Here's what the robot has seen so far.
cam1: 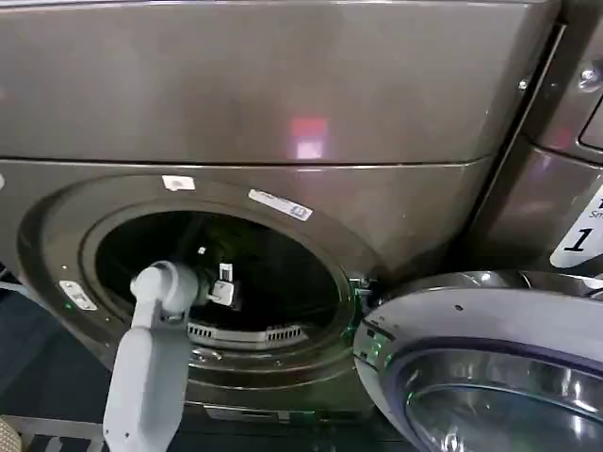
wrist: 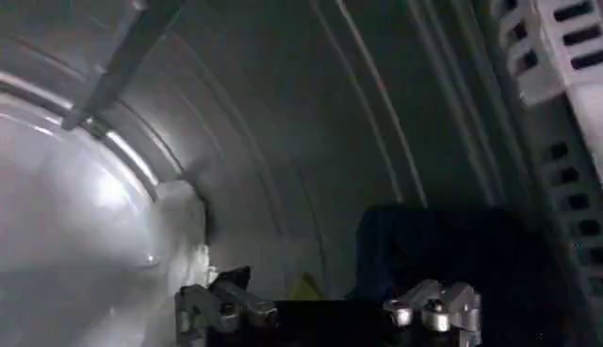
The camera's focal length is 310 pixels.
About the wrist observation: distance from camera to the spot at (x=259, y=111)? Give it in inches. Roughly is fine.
Roughly 9 in.

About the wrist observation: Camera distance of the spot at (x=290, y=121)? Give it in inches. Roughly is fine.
9 in from the camera.

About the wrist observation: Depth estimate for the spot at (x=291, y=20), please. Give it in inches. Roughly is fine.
Roughly 7 in from the viewpoint.

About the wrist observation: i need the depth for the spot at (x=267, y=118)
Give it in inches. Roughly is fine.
Its depth is about 9 in.

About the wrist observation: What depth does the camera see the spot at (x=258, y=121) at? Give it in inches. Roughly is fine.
It's about 10 in away.

